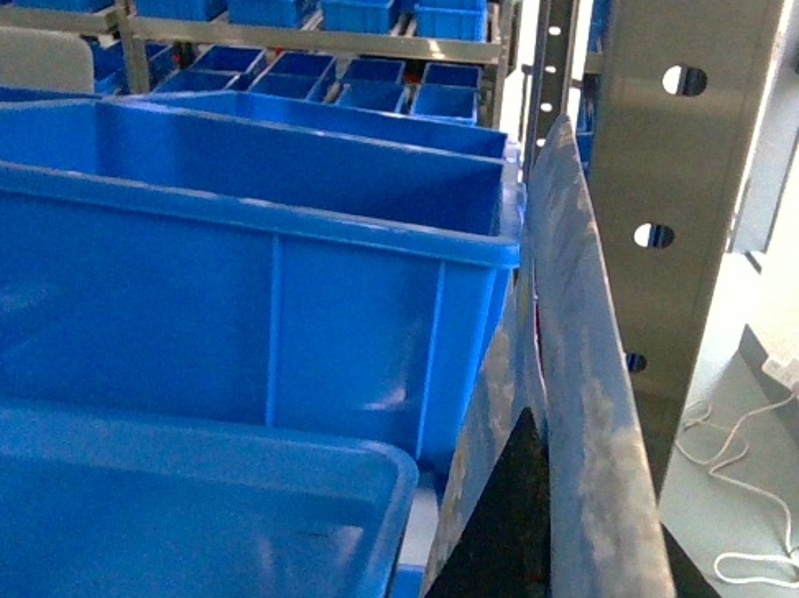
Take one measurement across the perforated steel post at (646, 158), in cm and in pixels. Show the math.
Physical size ~ 4.8 cm
Edge pixels: (594, 147), (742, 180)
Size in pixels = sqrt((742 - 594)**2 + (180 - 147)**2) = 152 px
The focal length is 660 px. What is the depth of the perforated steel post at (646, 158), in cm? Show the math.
Depth = focal length * physical size / size in pixels = 660 * 4.8 / 152 = 20.8 cm
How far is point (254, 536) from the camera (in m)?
0.374
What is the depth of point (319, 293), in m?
0.397
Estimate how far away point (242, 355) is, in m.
0.410
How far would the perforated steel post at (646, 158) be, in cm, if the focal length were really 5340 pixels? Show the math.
Depth = focal length * physical size / size in pixels = 5340 * 4.8 / 152 = 168.6 cm
